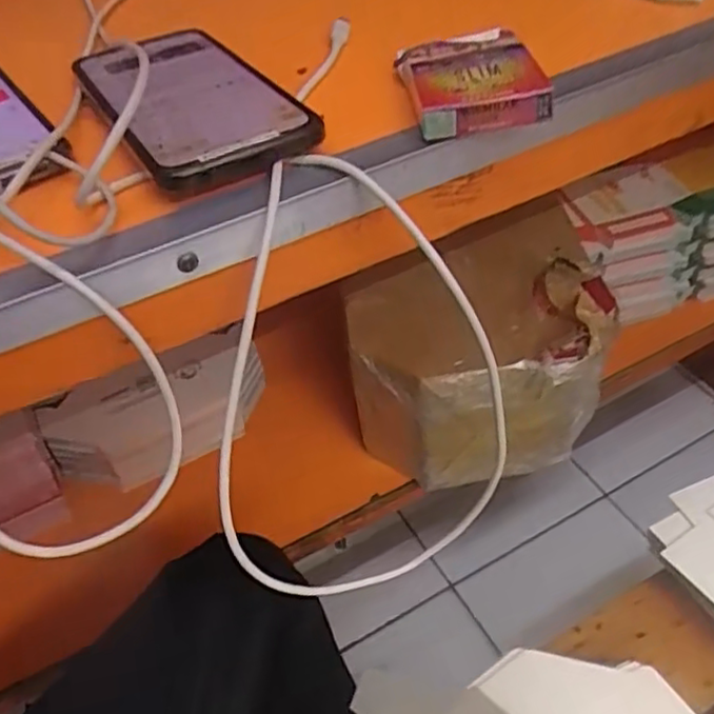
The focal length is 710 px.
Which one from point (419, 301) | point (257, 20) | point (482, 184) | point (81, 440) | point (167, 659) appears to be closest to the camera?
point (482, 184)

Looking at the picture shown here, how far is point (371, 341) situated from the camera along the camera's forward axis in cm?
78.8

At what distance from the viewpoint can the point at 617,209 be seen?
1.031 meters

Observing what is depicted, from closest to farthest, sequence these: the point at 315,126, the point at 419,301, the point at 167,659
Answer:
the point at 315,126
the point at 167,659
the point at 419,301

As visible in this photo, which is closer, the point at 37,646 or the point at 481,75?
the point at 481,75

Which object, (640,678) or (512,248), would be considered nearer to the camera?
(640,678)

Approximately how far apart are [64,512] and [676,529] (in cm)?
69.1

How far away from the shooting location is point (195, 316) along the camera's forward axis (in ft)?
1.049

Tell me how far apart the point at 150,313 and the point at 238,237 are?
0.166ft

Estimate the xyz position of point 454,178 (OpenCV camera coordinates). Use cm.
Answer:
(4.8, -8.7, 34.7)

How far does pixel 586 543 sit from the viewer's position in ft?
3.698

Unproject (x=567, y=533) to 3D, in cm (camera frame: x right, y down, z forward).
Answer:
(33.7, 28.3, 113.9)

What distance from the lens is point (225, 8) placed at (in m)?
0.616

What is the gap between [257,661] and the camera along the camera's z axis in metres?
0.485

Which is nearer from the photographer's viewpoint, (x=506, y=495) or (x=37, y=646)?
(x=37, y=646)

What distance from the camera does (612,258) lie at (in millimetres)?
949

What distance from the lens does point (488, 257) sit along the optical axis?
32.67 inches

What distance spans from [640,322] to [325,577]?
618 millimetres

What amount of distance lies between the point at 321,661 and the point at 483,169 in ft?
1.133

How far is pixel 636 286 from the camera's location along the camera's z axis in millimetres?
978

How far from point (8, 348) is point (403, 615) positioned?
88.0cm

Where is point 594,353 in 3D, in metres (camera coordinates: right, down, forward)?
(0.239, -0.004, 0.714)

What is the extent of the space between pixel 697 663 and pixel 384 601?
1.894 feet
